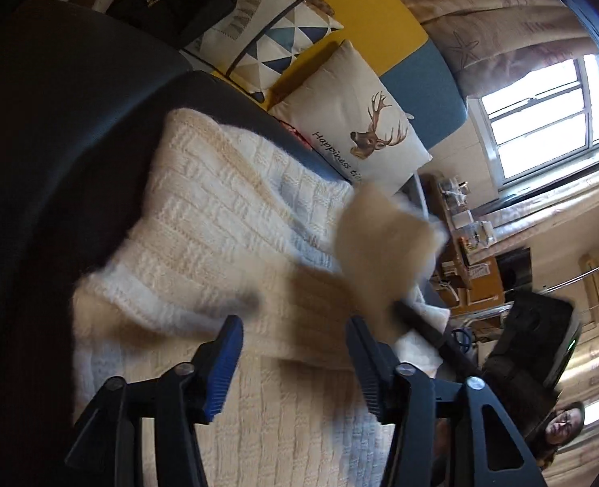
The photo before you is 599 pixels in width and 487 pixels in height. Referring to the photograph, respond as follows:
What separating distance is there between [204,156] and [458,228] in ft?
4.492

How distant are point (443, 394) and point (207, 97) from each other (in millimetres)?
280

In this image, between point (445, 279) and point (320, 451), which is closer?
point (320, 451)

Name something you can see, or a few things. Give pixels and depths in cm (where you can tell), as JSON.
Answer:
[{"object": "cluttered orange table", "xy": [470, 263], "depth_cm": 114.1}, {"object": "black bag", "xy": [167, 7]}, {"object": "triangle-pattern cushion", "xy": [280, 40]}, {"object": "cream knitted sweater", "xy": [224, 213], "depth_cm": 14.4}, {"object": "window", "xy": [547, 108]}, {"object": "deer-print cushion", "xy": [361, 121], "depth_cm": 61.6}]

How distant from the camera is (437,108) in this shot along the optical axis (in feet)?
2.280

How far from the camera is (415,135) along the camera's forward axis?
2.326 ft

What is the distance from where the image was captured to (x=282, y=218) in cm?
19.0

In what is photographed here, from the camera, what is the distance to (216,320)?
12.4cm

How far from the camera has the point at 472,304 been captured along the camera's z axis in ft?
5.363

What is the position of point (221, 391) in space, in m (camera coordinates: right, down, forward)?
(-0.028, 0.053, 0.076)

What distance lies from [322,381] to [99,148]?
244 mm

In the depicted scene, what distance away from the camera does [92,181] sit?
112 mm

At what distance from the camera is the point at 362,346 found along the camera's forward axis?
0.092m

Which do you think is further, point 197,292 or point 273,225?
point 273,225

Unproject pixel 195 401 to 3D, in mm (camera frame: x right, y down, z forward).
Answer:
(-33, 50, 63)

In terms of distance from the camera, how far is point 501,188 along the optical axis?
1.189m

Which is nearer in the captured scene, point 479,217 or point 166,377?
point 166,377

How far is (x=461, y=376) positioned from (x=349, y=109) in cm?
64.7
